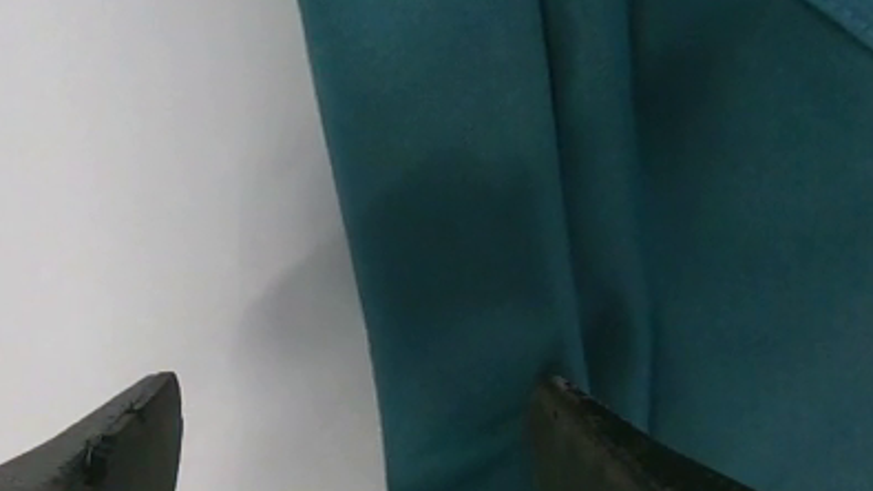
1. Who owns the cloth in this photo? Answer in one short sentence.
I can't tell from the photo who owns the cloth.
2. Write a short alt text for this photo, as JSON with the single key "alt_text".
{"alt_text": "Folded teal fabric on a pale surface, with two dark gripper fingers at the bottom edge"}
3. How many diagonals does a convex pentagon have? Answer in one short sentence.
A convex pentagon has five diagonals.
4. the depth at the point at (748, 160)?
The point at (748, 160) sits about 0.155 metres away.
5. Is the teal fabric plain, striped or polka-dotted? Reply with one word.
Plain
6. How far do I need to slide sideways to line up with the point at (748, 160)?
It comes to 0.071 metres to the right.
